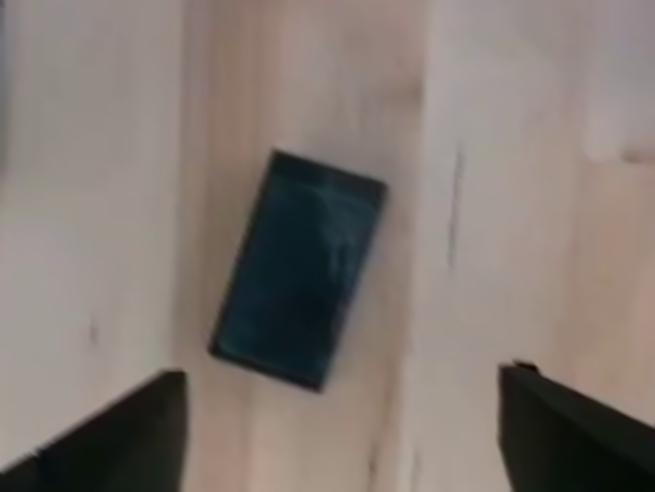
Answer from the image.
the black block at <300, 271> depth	7.1 inches
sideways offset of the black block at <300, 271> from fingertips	0.4 inches to the left
